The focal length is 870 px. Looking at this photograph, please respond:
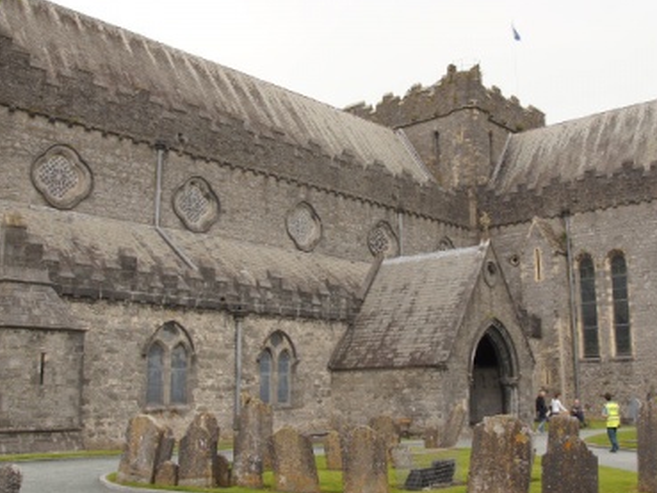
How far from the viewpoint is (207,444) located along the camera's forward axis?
14107 millimetres

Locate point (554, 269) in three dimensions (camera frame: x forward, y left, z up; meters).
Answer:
(33.60, -8.78, -0.90)

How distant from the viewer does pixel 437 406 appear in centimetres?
2370

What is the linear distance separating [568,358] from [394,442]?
16.5 metres

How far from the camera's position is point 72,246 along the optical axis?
22.4 meters

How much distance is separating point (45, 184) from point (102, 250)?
2661 millimetres

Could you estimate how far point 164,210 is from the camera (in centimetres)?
2658

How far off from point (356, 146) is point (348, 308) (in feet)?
34.2

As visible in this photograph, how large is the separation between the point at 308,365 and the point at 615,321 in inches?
530

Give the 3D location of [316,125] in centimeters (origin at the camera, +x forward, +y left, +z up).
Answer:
(3461, 49, 481)

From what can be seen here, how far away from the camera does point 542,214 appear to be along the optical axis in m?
35.5

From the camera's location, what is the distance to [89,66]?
87.7ft

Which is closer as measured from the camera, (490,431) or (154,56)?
(490,431)

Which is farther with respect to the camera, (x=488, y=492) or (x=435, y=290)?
(x=435, y=290)

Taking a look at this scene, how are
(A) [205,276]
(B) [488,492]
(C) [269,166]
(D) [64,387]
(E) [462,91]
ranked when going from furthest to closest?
(E) [462,91] > (C) [269,166] > (A) [205,276] > (D) [64,387] > (B) [488,492]

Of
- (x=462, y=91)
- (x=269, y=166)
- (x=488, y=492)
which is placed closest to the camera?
(x=488, y=492)

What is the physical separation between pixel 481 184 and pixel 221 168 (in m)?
14.2

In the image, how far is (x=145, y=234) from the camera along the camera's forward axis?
83.4ft

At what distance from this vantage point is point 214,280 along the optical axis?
23.9 m

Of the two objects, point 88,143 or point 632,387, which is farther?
point 632,387

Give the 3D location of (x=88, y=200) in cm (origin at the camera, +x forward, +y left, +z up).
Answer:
(2487, 679, 131)

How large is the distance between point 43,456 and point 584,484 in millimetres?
11486

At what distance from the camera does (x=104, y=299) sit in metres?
21.3
